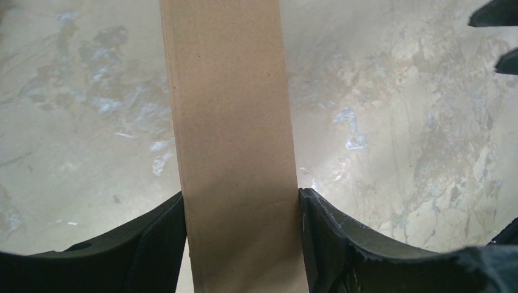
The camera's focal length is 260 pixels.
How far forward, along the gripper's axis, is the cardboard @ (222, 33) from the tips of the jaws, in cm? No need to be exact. 5cm
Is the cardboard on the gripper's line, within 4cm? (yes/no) No
